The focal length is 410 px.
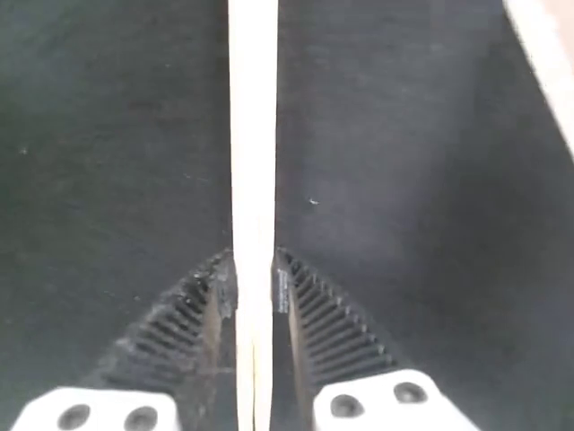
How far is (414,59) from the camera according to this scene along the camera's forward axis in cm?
13.0

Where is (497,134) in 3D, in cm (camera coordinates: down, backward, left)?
(-2.6, -13.9, -7.3)

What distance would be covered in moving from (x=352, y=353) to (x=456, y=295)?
0.08 metres

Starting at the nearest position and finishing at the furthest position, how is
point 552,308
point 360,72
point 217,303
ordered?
point 217,303
point 360,72
point 552,308

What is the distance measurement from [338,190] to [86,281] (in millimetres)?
91

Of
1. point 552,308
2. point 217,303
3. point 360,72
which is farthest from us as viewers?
point 552,308

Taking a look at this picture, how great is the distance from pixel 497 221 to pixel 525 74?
0.05 meters

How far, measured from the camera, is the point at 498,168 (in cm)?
14.2

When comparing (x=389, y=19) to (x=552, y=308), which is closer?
(x=389, y=19)

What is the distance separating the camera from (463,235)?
14.7cm

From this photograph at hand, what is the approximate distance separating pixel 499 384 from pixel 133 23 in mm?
186

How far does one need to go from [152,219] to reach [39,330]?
0.06m

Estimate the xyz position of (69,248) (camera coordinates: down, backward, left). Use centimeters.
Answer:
(1.3, -13.7, 7.1)

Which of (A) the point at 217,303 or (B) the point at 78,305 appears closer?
(A) the point at 217,303

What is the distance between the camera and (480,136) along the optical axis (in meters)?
0.14

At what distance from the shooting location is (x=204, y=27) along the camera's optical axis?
0.12m

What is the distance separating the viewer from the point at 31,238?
135 mm

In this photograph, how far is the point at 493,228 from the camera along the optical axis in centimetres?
14.7

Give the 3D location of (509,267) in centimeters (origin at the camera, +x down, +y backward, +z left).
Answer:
(2.1, -15.1, -8.4)

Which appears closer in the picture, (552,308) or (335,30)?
(335,30)

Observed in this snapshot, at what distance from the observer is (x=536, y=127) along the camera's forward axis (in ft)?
0.46

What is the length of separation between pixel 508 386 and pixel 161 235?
14.9 cm

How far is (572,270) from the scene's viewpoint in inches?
6.06
